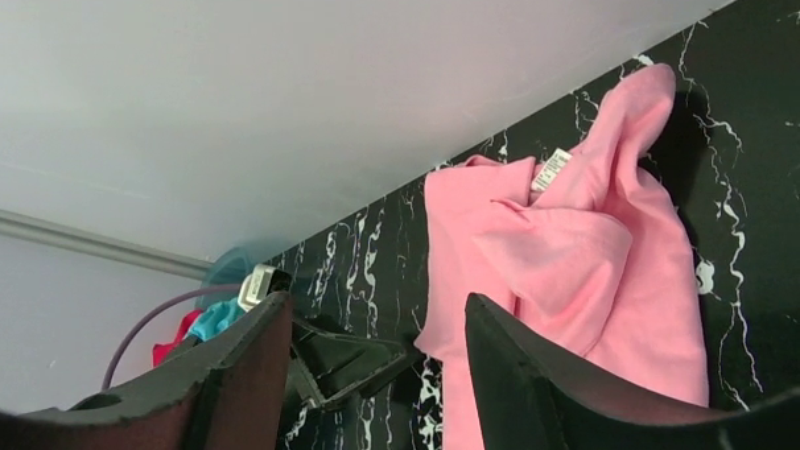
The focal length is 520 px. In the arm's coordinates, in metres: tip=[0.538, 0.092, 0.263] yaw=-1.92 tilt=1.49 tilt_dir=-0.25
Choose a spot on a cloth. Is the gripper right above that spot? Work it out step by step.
Cloth: pixel (586, 256)
Spot straight below the gripper: (750, 422)
Offset right in the image ~ -0.041 m
Offset up in the image ~ 0.107 m
Image right, in the arm's axes = (cos(yaw), sin(yaw)) = (cos(-1.92), sin(-1.92)) = (-0.342, -0.940)
Image up, in the arm's axes = (-sin(yaw), cos(yaw)) = (0.940, -0.342)
Move = offset right * image right + offset up * image up = -0.041 * (-0.342, -0.940) + 0.107 * (0.940, -0.342) = (0.115, 0.002) m
Goal = tip + move = (0.538, 0.092) + (0.115, 0.002) = (0.653, 0.094) m
Distance to move = sqrt(0.115**2 + 0.002**2) = 0.115 m
Lined up (within 0.02 m)? 0.115 >= 0.02, so no
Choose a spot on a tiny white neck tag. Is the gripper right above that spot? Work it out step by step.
Tiny white neck tag: pixel (560, 157)
Spot straight below the gripper: (750, 422)
Offset right in the image ~ -0.058 m
Offset up in the image ~ 0.221 m
Image right, in the arm's axes = (cos(yaw), sin(yaw)) = (cos(-1.92), sin(-1.92)) = (-0.342, -0.940)
Image up, in the arm's axes = (-sin(yaw), cos(yaw)) = (0.940, -0.342)
Move = offset right * image right + offset up * image up = -0.058 * (-0.342, -0.940) + 0.221 * (0.940, -0.342) = (0.228, -0.021) m
Goal = tip + move = (0.538, 0.092) + (0.228, -0.021) = (0.766, 0.071) m
Distance to move = sqrt(0.228**2 + (-0.021)**2) = 0.229 m
Lined up (within 0.02 m)? 0.229 >= 0.02, so no
